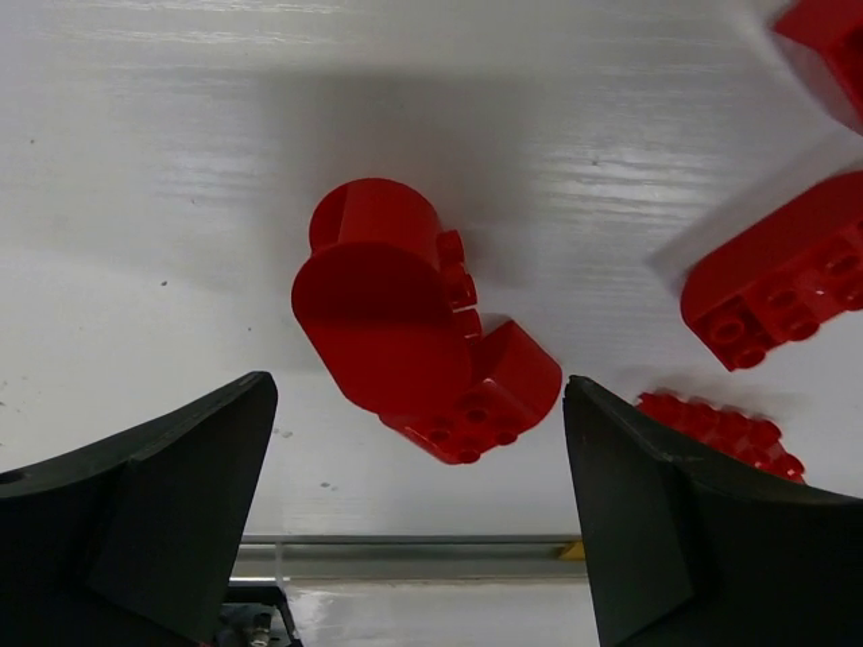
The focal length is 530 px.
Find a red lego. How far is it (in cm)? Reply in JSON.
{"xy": [780, 279], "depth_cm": 14.4}
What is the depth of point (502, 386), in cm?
17.1
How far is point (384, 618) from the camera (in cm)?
32.7
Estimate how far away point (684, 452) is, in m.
0.09
